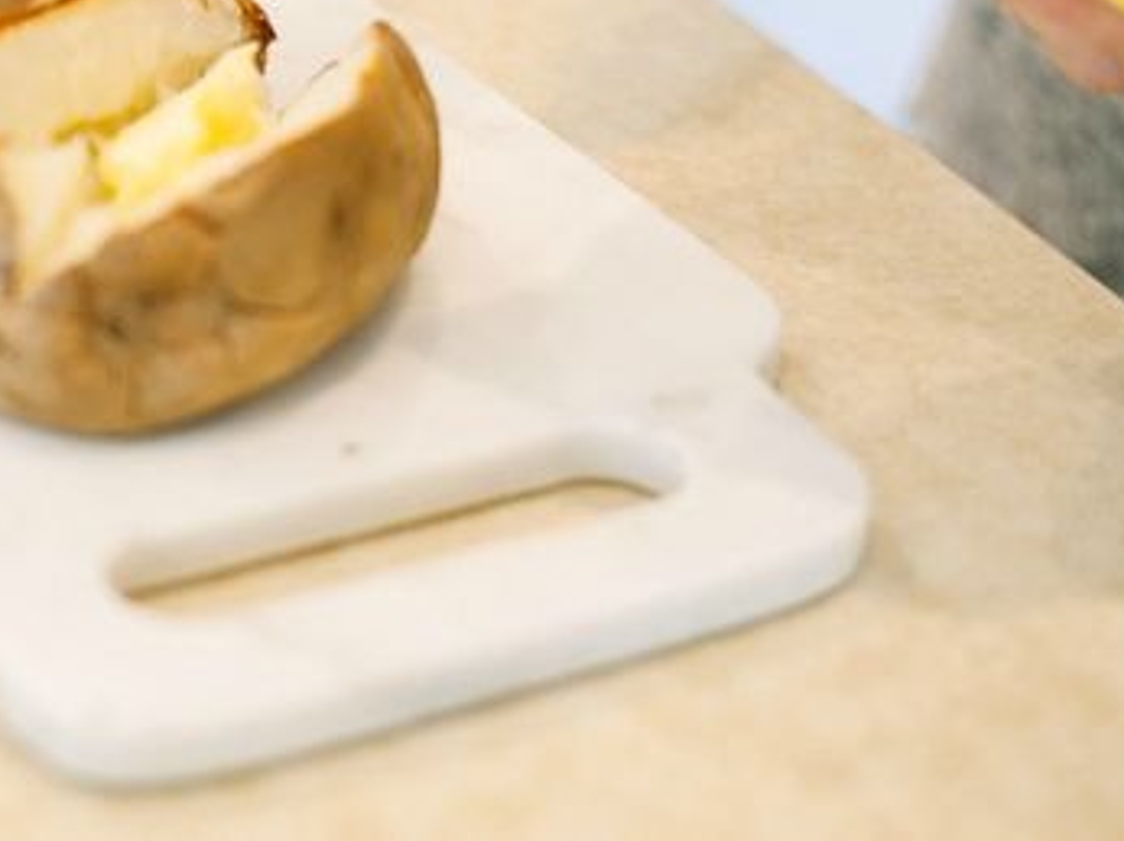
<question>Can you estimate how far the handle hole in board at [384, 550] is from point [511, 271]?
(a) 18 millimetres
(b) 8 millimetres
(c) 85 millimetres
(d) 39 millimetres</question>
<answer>(c)</answer>
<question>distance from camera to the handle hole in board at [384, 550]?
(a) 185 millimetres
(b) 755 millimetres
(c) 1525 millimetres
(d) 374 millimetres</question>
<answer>(b)</answer>
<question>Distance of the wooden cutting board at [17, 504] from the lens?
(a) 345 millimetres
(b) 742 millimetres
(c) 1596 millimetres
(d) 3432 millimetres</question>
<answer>(b)</answer>
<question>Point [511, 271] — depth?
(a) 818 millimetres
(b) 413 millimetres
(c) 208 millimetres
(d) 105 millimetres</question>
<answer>(a)</answer>
